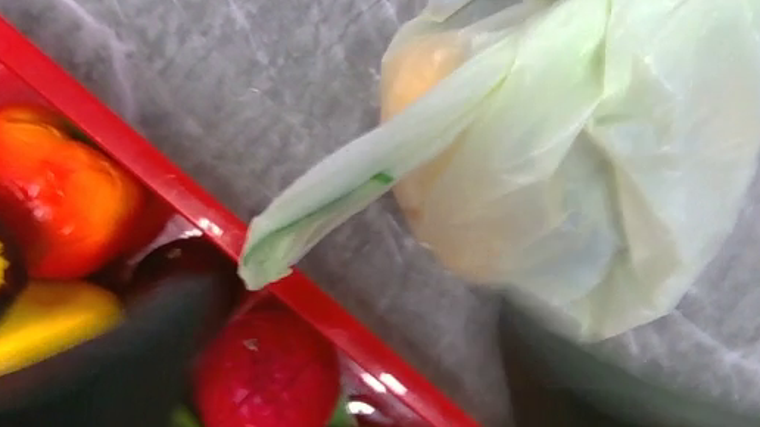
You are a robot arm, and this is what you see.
distance left right from fingers to the red fruit at (267,382)?
(A) left 1.4 inches (B) right 1.4 inches
=> (A) left 1.4 inches
Please estimate how far the red fruit at (267,382) lies ahead of the gripper tips along its pointing axis.
=> 0.8 inches
How far does the hand have to reach forward to get level with the plastic bag at (616,28)?
(A) 7.3 inches (B) 3.6 inches (C) 1.7 inches
=> (B) 3.6 inches
Is the plastic bag at (616,28) left or right of the gripper, and by how much?
(A) left 3.4 inches (B) right 3.4 inches
=> (B) right 3.4 inches
